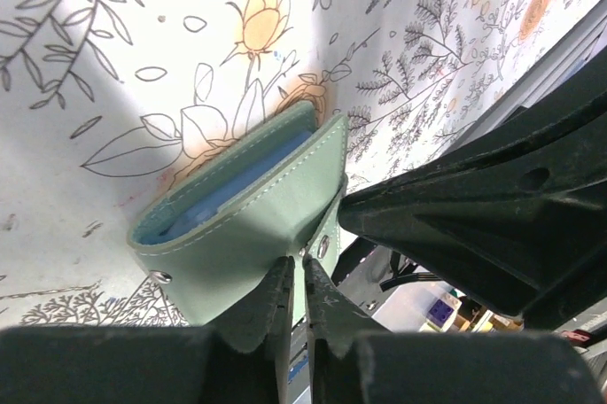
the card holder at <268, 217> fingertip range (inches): 1.2
